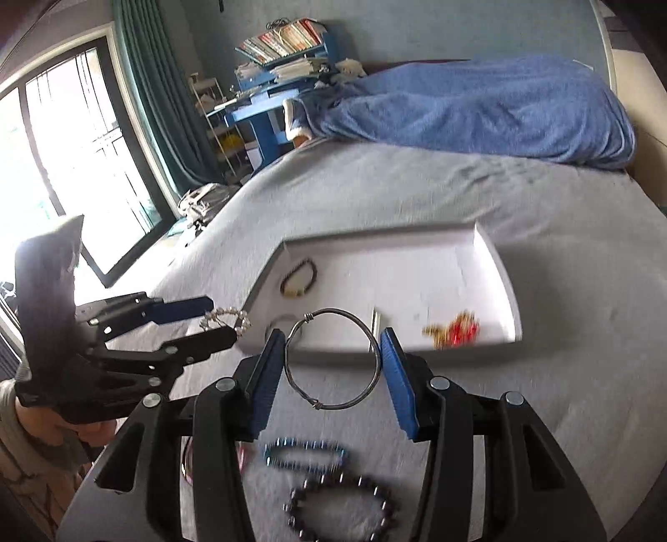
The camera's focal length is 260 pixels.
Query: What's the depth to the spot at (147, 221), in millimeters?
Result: ~1695 mm
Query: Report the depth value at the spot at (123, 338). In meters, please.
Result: ~0.334 m
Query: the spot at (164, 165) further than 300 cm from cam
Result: No
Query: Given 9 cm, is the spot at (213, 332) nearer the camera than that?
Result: No
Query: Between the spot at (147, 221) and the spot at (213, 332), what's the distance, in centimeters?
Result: ~215.3 cm
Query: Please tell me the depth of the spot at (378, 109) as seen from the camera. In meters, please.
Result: ~0.802 m
